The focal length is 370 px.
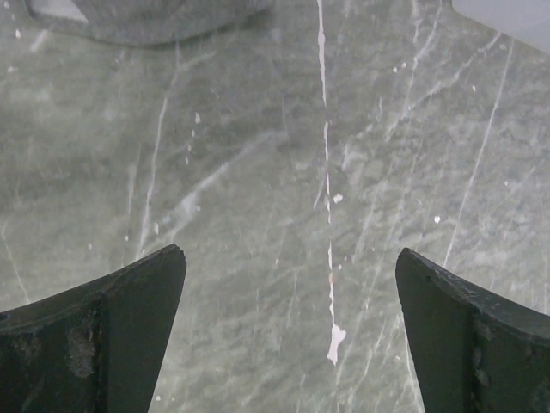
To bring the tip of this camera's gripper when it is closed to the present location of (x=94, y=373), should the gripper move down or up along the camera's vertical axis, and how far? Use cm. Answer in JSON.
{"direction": "down", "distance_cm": 2.1}

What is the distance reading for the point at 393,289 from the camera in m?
0.343

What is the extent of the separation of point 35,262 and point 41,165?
0.205 ft

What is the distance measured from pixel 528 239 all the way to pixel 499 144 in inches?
4.72

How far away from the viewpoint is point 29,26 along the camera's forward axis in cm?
23.0

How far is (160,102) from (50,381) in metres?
0.215

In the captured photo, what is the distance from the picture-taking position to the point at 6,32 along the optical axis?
228 millimetres

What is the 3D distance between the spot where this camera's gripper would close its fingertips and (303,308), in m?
0.181

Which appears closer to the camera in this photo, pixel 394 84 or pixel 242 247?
pixel 242 247

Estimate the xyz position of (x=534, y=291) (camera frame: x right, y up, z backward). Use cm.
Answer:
(30.5, -10.0, -41.1)

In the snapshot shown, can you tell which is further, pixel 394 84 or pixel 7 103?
pixel 394 84

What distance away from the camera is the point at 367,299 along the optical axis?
33.5 centimetres

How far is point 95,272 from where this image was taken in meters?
0.260

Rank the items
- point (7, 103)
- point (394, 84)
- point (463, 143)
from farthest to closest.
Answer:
point (463, 143)
point (394, 84)
point (7, 103)

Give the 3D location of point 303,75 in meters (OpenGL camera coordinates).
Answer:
(0.023, 0.102, -0.288)

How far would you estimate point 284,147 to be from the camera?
0.291 meters

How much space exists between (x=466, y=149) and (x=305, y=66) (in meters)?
0.183

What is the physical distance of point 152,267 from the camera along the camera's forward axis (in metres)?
0.121

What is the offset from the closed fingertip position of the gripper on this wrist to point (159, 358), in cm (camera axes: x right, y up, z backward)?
(-4.4, -3.3, 2.1)

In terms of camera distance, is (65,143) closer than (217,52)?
Yes

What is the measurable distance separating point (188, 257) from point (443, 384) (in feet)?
0.702

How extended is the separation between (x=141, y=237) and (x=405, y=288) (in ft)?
0.639

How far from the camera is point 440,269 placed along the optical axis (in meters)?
0.111

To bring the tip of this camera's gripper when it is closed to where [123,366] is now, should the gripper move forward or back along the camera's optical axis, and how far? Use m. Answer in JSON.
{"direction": "back", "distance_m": 0.047}

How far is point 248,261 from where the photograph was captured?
0.964 ft

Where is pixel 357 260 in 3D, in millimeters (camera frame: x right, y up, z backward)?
(73, -48, -326)

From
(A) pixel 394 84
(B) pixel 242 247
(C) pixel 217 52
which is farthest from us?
(A) pixel 394 84
